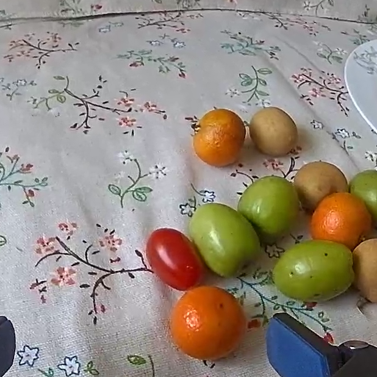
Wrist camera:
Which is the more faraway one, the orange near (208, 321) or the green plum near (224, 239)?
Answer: The farther one is the green plum.
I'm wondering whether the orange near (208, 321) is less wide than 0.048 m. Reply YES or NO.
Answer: YES
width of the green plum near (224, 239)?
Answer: About 34 mm, judging by the image.
